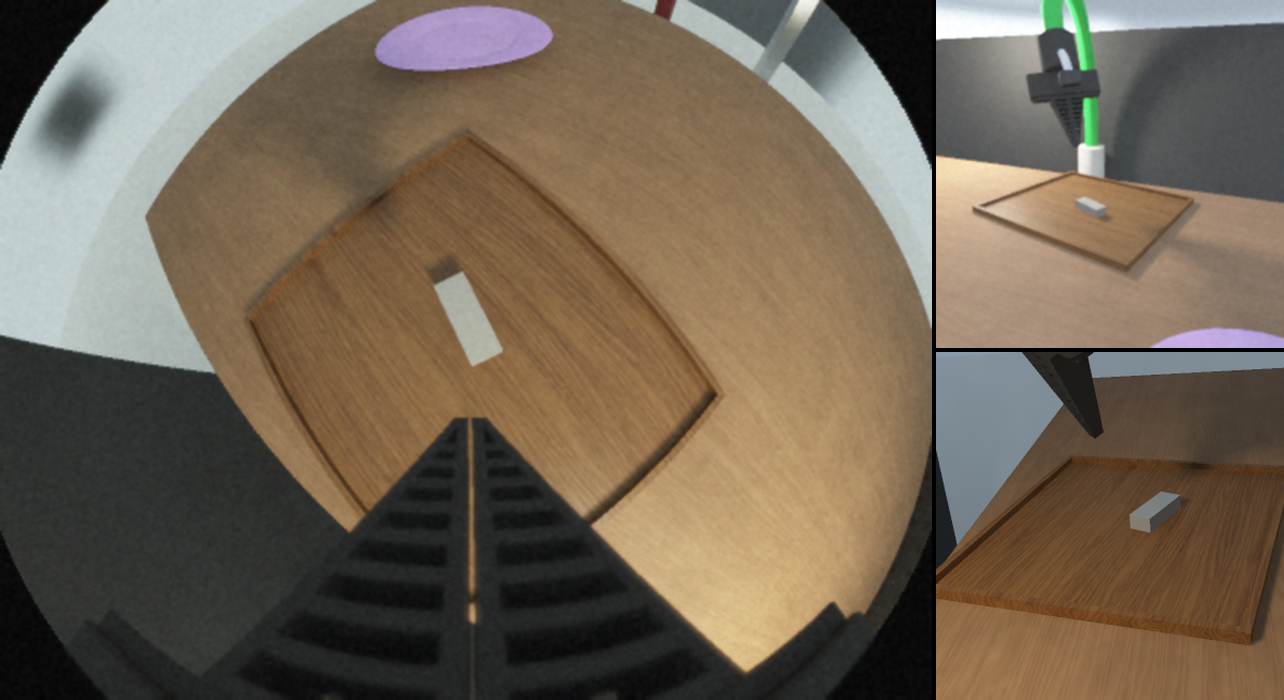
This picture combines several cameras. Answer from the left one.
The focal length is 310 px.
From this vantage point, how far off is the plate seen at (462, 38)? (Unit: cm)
27.5 centimeters or so.

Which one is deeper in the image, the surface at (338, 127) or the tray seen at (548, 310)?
The surface at (338, 127) is the farther one.

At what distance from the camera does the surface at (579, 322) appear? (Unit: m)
0.207 meters or so.

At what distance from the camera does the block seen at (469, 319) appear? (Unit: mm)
Around 201 millimeters.

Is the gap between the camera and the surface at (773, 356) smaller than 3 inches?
No

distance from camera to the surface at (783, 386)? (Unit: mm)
I'd estimate 178 millimeters.

